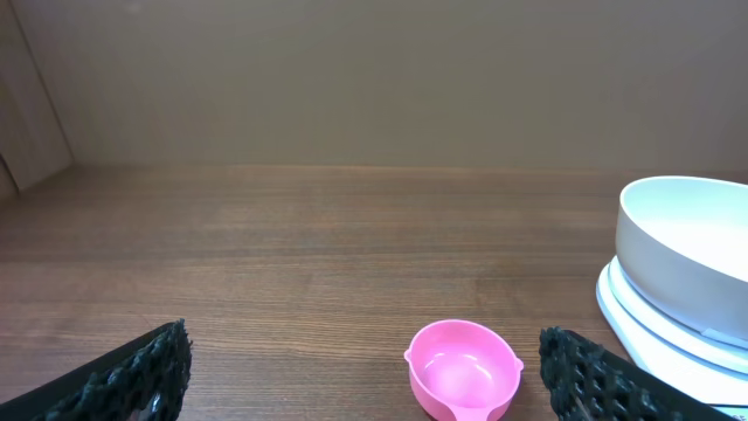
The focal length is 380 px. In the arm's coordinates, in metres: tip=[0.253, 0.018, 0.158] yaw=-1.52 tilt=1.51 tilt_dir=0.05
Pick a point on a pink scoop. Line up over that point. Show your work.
Pink scoop: at (463, 368)
Going straight down, the gripper lands: below the image
Offset right in the image ~ 0.064 m
Offset up in the image ~ 0.117 m
Image right, in the arm's axes = (cos(yaw), sin(yaw)) = (cos(-1.52), sin(-1.52)) = (0.051, -0.999)
Image up, in the arm's axes = (-sin(yaw), cos(yaw)) = (0.999, 0.051)
Move = offset right * image right + offset up * image up = 0.064 * (0.051, -0.999) + 0.117 * (0.999, 0.051) = (0.120, -0.058) m
Goal = tip + move = (0.253, 0.018) + (0.120, -0.058) = (0.373, -0.040) m
Length of the move = sqrt(0.120**2 + (-0.058)**2) = 0.133 m
Lined up before the move (within 0.02 m)? 0.133 >= 0.02, so no
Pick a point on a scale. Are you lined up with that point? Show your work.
Scale: at (655, 322)
Going straight down, the gripper lands: below the image
Offset right in the image ~ 0.208 m
Offset up in the image ~ 0.136 m
Image right, in the arm's axes = (cos(yaw), sin(yaw)) = (cos(-1.52), sin(-1.52)) = (0.051, -0.999)
Image up, in the arm's axes = (-sin(yaw), cos(yaw)) = (0.999, 0.051)
Move = offset right * image right + offset up * image up = 0.208 * (0.051, -0.999) + 0.136 * (0.999, 0.051) = (0.146, -0.201) m
Goal = tip + move = (0.253, 0.018) + (0.146, -0.201) = (0.399, -0.183) m
Length of the move = sqrt(0.146**2 + (-0.201)**2) = 0.248 m
Lined up (within 0.02 m)? 0.248 >= 0.02, so no
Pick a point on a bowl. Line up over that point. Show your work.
Bowl: at (691, 234)
Going straight down, the gripper lands: below the image
Offset right in the image ~ 0.285 m
Offset up in the image ~ 0.218 m
Image right, in the arm's axes = (cos(yaw), sin(yaw)) = (cos(-1.52), sin(-1.52)) = (0.051, -0.999)
Image up, in the arm's axes = (-sin(yaw), cos(yaw)) = (0.999, 0.051)
Move = offset right * image right + offset up * image up = 0.285 * (0.051, -0.999) + 0.218 * (0.999, 0.051) = (0.232, -0.274) m
Goal = tip + move = (0.253, 0.018) + (0.232, -0.274) = (0.485, -0.256) m
Length of the move = sqrt(0.232**2 + (-0.274)**2) = 0.359 m
Lined up before the move (within 0.02 m)? 0.359 >= 0.02, so no
